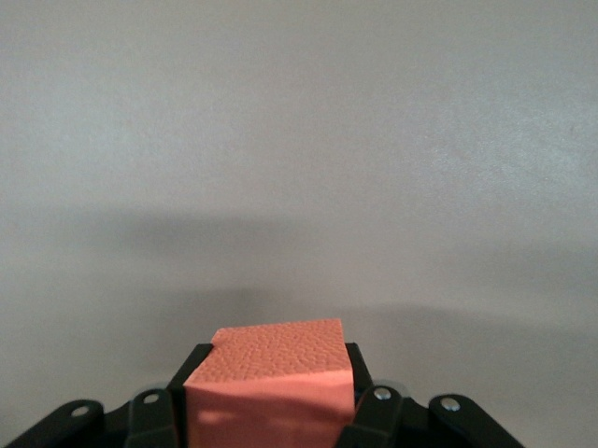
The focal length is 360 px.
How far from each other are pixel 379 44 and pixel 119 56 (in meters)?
0.200

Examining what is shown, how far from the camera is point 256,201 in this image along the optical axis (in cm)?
27.6

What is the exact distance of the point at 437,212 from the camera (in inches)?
10.21

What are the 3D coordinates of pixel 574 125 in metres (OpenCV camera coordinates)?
(0.185, -0.068, 0.242)

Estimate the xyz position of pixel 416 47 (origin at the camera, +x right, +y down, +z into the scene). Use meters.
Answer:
(0.081, -0.125, 0.251)

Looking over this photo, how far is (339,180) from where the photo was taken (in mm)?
266

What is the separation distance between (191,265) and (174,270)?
0.015m

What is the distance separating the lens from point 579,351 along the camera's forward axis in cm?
25.5

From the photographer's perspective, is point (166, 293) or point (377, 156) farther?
point (166, 293)

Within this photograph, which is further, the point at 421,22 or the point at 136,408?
the point at 421,22

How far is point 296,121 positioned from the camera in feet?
0.876

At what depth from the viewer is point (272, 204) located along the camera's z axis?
0.901 feet

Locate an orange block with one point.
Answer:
(271, 383)

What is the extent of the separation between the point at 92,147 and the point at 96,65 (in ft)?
0.210

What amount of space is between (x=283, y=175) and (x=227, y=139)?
0.052m

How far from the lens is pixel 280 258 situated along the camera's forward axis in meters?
0.277

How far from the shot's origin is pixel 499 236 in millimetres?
255

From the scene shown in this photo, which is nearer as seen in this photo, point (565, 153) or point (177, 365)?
point (565, 153)
